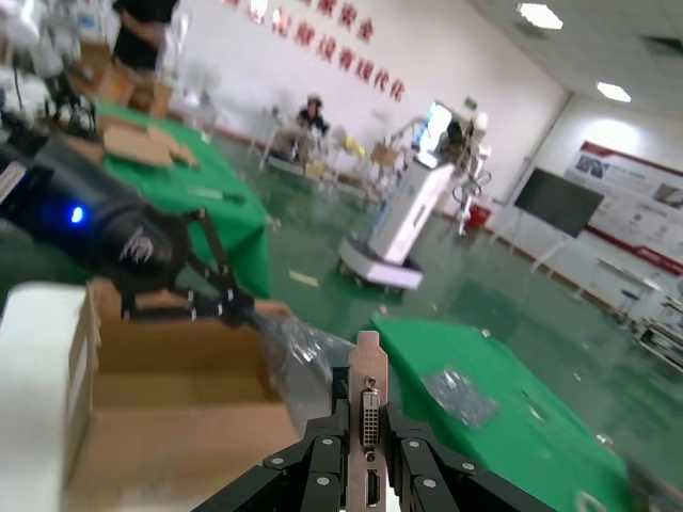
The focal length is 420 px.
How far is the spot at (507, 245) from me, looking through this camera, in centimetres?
785.2 cm.
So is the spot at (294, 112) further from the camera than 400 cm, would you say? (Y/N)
Y.
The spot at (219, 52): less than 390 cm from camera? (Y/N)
N.
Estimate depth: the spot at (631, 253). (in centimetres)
653.0 cm.
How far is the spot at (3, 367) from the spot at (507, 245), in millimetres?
8100 mm.
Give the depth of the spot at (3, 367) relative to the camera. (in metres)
0.589 m.
